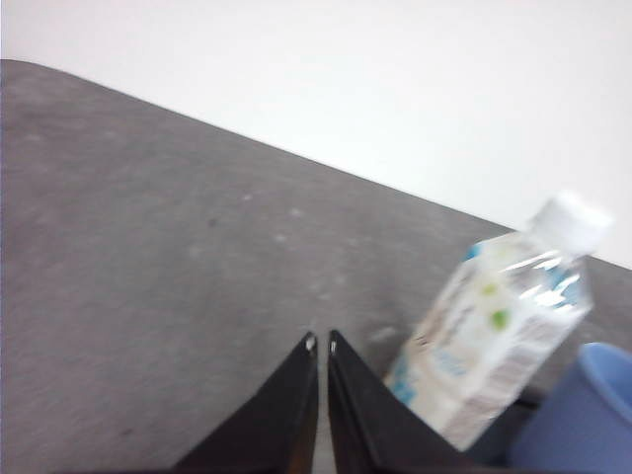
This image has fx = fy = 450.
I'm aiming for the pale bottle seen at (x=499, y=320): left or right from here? Right.
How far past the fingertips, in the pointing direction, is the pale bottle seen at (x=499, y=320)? Approximately 0.092 metres.
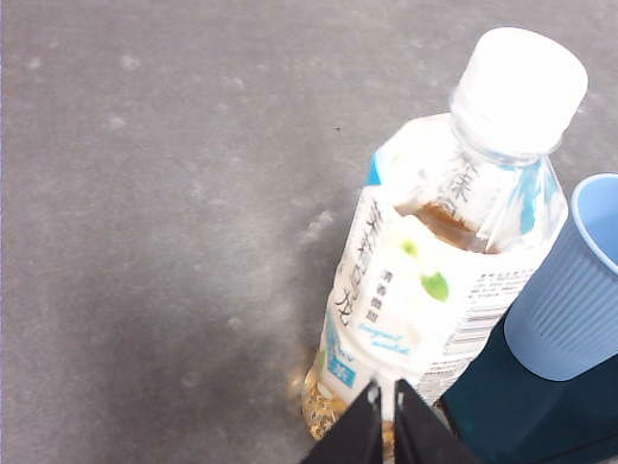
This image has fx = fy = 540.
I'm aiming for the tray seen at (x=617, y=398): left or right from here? Right.
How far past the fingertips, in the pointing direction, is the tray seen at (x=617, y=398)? Approximately 0.182 metres.
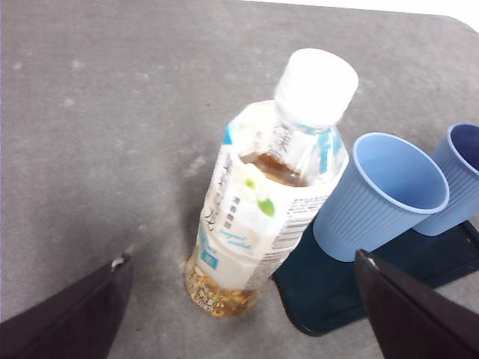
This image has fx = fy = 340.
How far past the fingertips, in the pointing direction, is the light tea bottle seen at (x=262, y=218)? Approximately 0.046 metres.
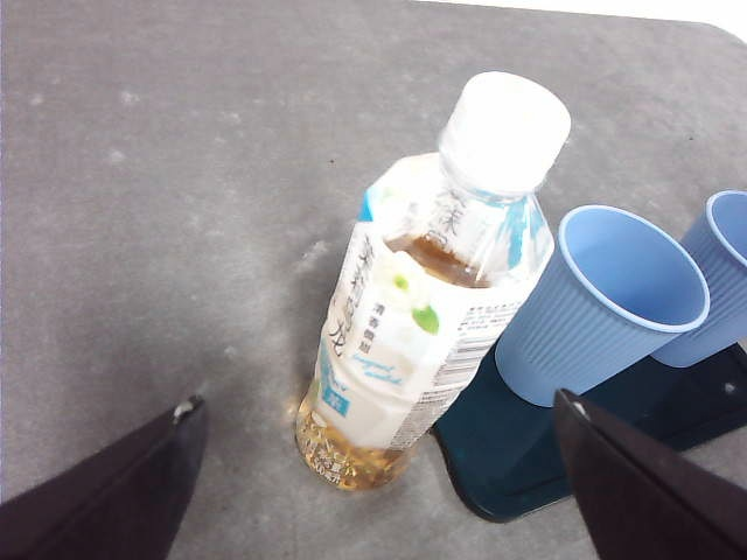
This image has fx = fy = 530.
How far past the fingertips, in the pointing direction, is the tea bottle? Approximately 0.043 metres.
